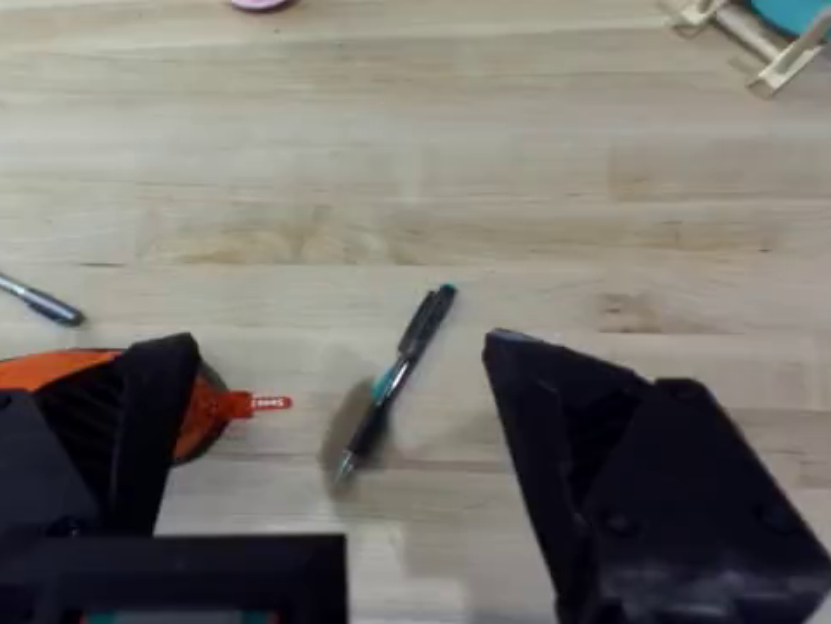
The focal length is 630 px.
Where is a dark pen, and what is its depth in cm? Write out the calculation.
Location: (435, 305)
Endpoints: (341, 482), (445, 284)
Apparent size = sqrt((445 - 341)^2 + (482 - 284)^2) = 224 px
Real size: about 14.5 cm
Distance = focal length * real size / apparent size = 630 * 14.5 / 224 = 40.8 cm
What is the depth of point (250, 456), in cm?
41.9
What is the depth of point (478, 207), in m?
0.44
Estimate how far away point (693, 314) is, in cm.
40.2
